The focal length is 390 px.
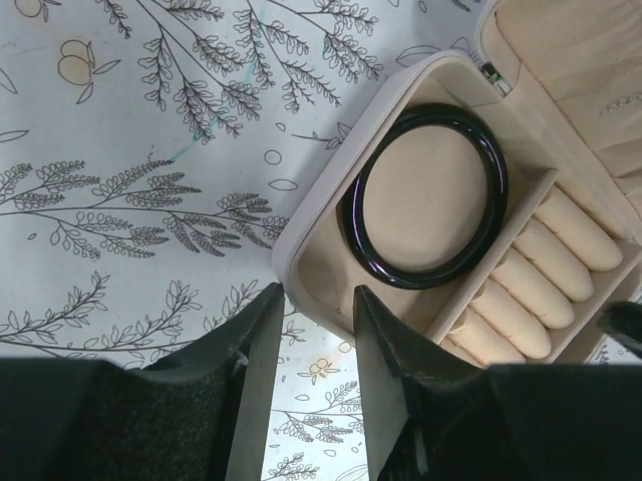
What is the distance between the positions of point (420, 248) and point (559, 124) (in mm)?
72

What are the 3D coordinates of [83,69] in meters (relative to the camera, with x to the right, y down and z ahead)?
(-0.077, -0.057, 0.124)

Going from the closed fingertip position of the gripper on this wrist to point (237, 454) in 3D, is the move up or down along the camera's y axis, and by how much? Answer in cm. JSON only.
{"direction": "down", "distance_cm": 2.2}

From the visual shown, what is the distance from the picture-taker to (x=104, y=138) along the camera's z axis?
0.131m

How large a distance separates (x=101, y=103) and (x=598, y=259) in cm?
21.0

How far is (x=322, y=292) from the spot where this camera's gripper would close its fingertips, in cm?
1.5

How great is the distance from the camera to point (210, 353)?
83 mm

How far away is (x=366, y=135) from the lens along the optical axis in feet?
0.442

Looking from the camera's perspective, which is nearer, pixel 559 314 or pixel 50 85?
pixel 50 85

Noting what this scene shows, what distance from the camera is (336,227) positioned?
0.159 metres

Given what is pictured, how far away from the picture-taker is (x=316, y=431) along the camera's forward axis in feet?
0.610

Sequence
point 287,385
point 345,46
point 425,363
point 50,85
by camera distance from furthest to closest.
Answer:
point 287,385
point 345,46
point 50,85
point 425,363

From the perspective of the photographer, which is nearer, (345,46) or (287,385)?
(345,46)

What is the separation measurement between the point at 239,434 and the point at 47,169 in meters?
0.111

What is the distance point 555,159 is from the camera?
157 mm

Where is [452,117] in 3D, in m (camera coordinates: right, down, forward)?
(0.051, -0.051, 0.153)

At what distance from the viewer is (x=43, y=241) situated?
0.133m

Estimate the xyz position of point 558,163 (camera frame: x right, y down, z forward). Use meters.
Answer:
(0.096, -0.034, 0.158)

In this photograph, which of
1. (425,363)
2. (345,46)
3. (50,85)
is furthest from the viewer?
(345,46)

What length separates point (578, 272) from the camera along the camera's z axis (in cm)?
17.3

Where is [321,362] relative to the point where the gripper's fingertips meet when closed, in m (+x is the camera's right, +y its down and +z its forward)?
(0.003, 0.034, 0.028)

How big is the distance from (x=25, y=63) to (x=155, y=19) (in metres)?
0.042

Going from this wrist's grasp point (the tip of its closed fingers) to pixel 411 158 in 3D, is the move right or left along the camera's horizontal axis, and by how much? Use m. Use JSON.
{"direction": "right", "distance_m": 0.040}

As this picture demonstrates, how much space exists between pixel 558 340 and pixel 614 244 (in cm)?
5.1

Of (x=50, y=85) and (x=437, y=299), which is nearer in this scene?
(x=50, y=85)

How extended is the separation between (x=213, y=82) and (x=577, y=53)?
0.125 metres

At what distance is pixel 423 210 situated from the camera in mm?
165
